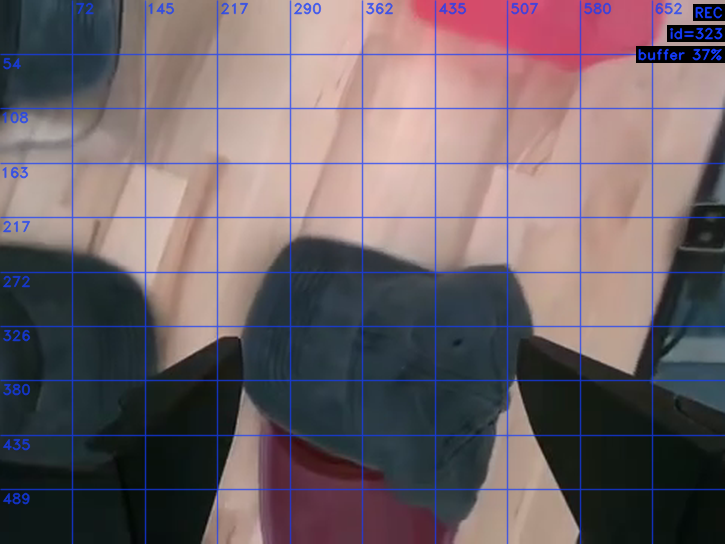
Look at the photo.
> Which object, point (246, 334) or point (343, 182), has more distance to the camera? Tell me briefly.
I think point (343, 182).
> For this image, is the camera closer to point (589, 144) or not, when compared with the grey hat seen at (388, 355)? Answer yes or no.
No.
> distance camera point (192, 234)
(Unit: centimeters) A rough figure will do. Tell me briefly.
The depth is 38 centimetres.
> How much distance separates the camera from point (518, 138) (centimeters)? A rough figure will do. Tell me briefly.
Somewhere near 44 centimetres.
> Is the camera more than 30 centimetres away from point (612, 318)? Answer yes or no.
Yes.
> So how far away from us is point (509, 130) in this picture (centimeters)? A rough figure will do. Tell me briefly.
I'd estimate 44 centimetres.
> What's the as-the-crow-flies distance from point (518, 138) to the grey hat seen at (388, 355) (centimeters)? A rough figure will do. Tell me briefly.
Around 23 centimetres.
